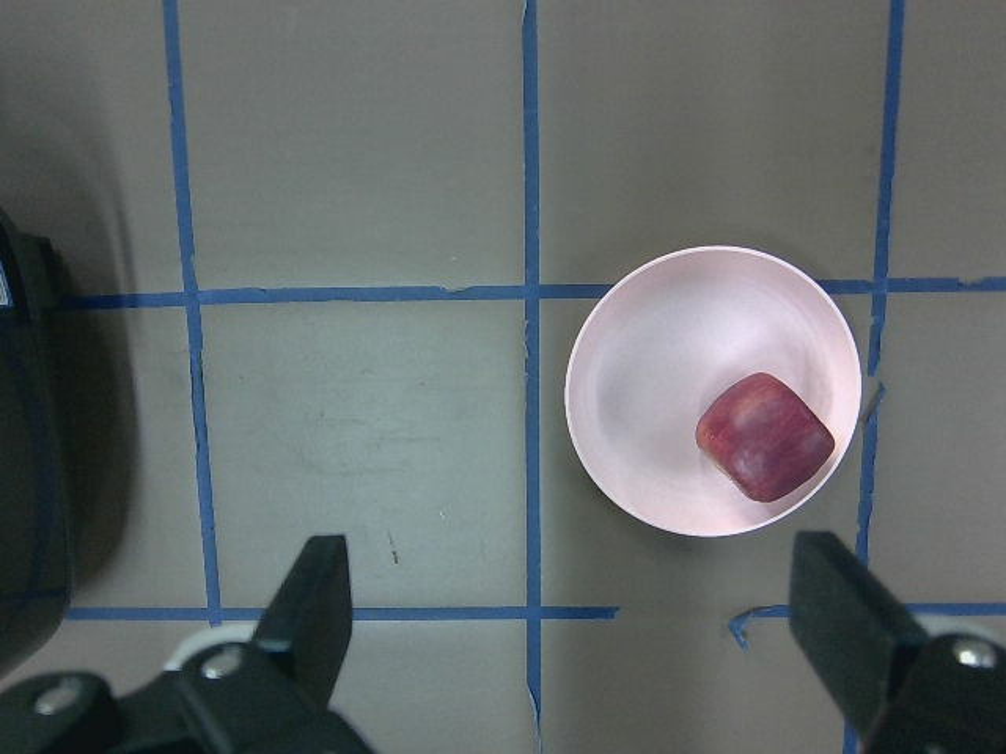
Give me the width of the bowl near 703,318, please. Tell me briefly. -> The width of the bowl near 703,318 is 0.196 m.
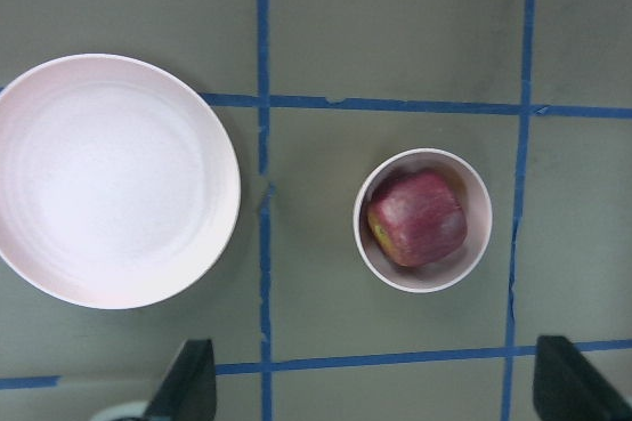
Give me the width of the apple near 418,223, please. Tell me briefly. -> The width of the apple near 418,223 is 0.073 m.
